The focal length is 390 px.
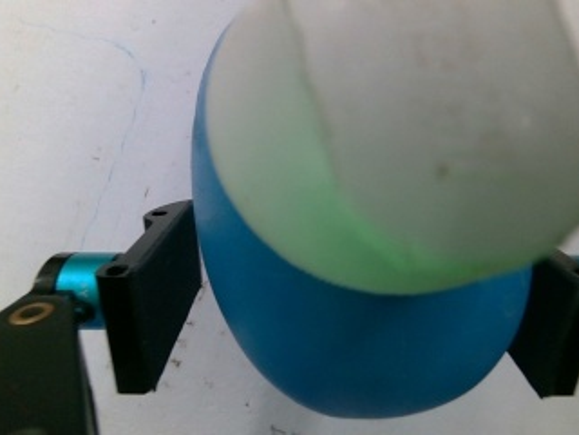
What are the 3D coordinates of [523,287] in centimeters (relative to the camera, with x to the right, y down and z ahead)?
(5.3, 1.6, 8.8)

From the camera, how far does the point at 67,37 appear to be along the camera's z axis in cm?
25.6

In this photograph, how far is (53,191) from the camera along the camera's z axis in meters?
0.23

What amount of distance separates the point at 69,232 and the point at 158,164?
0.07 m

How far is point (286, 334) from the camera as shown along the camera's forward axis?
0.260 feet

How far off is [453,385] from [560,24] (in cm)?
24.6

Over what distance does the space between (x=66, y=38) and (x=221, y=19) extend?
103 mm

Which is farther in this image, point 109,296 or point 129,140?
point 129,140

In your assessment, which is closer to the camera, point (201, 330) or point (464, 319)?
point (464, 319)

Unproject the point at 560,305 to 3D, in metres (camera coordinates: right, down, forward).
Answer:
(0.059, 0.019, 0.084)

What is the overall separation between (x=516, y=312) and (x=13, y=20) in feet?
1.08

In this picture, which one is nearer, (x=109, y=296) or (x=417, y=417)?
(x=109, y=296)

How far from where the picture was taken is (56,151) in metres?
0.24

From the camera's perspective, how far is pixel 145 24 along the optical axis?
254mm

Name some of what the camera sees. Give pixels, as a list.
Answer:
- cap (417, 136)

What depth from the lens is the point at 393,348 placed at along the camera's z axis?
0.08 metres

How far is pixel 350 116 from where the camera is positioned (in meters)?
0.07

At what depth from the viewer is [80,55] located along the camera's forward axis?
0.25 metres
